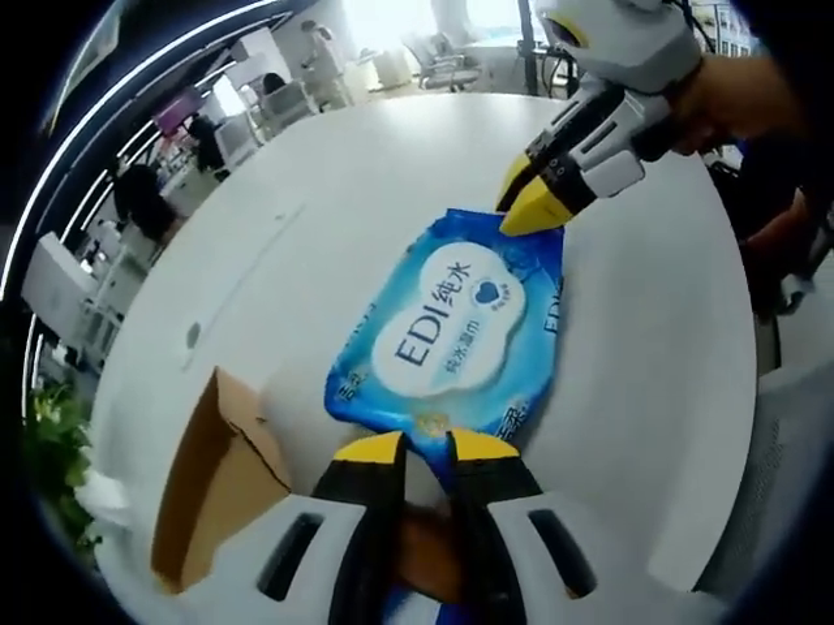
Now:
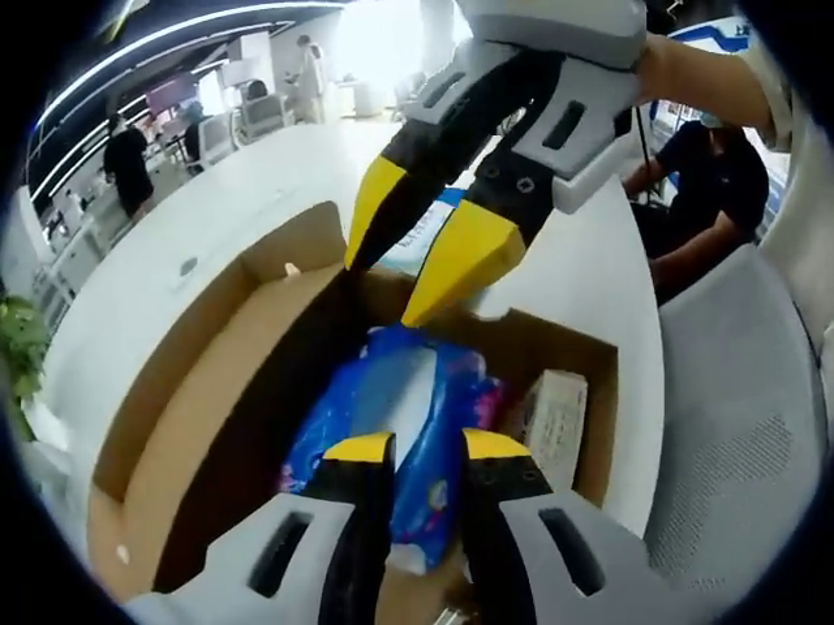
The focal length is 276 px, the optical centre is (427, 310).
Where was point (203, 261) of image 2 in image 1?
[206, 329]
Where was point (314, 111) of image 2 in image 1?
[339, 91]
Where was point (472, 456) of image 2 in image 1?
on the gripper
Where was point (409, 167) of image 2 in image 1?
moved
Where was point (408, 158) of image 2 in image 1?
moved
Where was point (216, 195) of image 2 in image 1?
[221, 227]
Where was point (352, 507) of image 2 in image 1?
on the gripper
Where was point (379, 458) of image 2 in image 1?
on the gripper
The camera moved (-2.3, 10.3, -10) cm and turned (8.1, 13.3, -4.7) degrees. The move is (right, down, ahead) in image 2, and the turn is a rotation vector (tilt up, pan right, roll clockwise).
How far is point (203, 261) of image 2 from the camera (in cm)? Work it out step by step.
In image 1: (206, 329)
Lens distortion: too large to triangulate
Depth by eye ≈ 29.3 cm
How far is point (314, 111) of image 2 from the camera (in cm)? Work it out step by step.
In image 1: (339, 91)
Lens distortion: too large to triangulate
Depth by eye ≈ 251.6 cm
